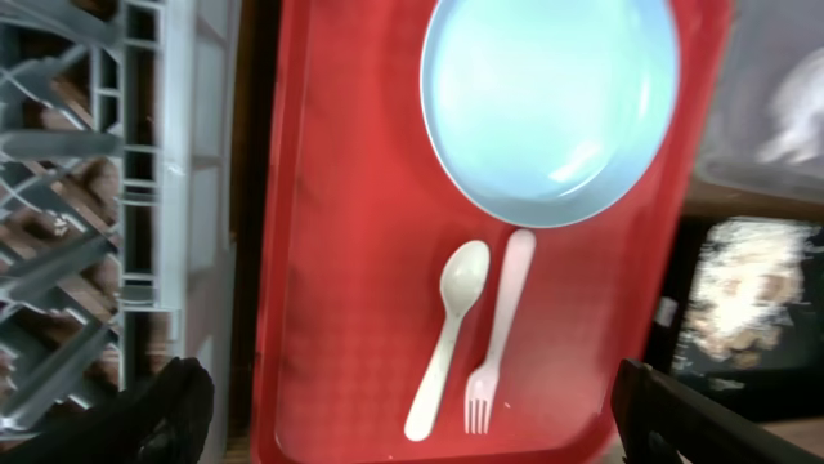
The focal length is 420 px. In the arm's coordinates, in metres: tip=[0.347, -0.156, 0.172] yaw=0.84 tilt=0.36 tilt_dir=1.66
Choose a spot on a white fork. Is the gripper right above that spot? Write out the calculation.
White fork: pixel (482, 384)
Where the gripper would land: (341, 230)
Error right in the image ≈ 0.102 m
Error up in the image ≈ -0.122 m
Image right, in the arm's axes = (cos(yaw), sin(yaw)) = (cos(0.84), sin(0.84)) = (0.667, 0.745)
Image up, in the arm's axes = (-sin(yaw), cos(yaw)) = (-0.745, 0.667)
Move = error right × image right + error up × image up = 0.102 × (0.667, 0.745) + (-0.122) × (-0.745, 0.667) = (0.159, -0.005) m
New position = tip + move = (0.347, -0.156) + (0.159, -0.005) = (0.506, -0.161) m
Distance to move = √(0.159² + (-0.005)²) = 0.159 m
Lined up (within 0.02 m)? 0.159 ≥ 0.02, so no
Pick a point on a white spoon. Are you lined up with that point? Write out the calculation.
White spoon: pixel (461, 277)
Where the gripper would land: (341, 230)
Error right in the image ≈ 0.080 m
Error up in the image ≈ -0.034 m
Image right, in the arm's axes = (cos(yaw), sin(yaw)) = (cos(0.84), sin(0.84)) = (0.667, 0.745)
Image up, in the arm's axes = (-sin(yaw), cos(yaw)) = (-0.745, 0.667)
Move = error right × image right + error up × image up = 0.080 × (0.667, 0.745) + (-0.034) × (-0.745, 0.667) = (0.079, 0.037) m
New position = tip + move = (0.347, -0.156) + (0.079, 0.037) = (0.426, -0.119) m
Distance to move = √(0.079² + 0.037²) = 0.087 m
Lined up (within 0.02 m)? 0.087 ≥ 0.02, so no
